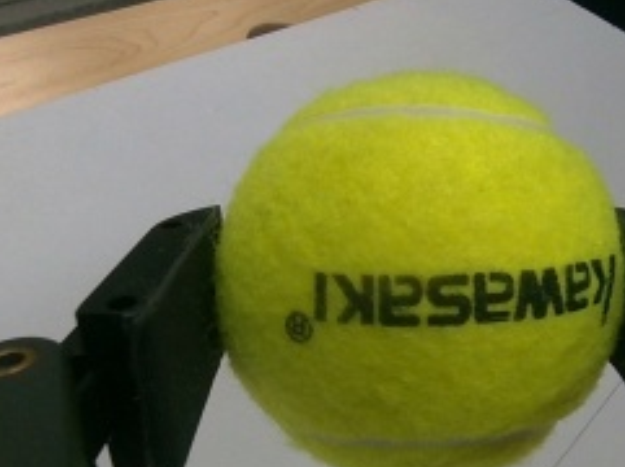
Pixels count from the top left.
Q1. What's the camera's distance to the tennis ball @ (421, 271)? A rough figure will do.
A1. 6 centimeters

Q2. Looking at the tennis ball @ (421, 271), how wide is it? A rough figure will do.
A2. 5 centimeters

